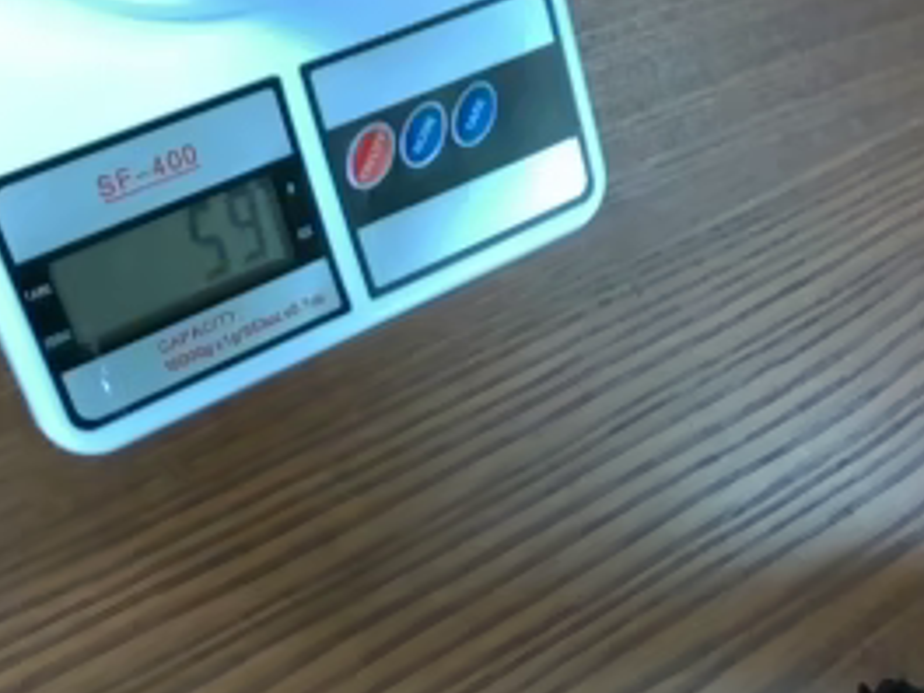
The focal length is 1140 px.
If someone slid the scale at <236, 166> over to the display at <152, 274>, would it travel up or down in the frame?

Down.

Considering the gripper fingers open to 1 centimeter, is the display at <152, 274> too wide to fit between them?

Yes.

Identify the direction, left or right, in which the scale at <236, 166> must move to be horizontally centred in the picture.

Right.

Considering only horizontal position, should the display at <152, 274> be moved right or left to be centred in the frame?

Right.

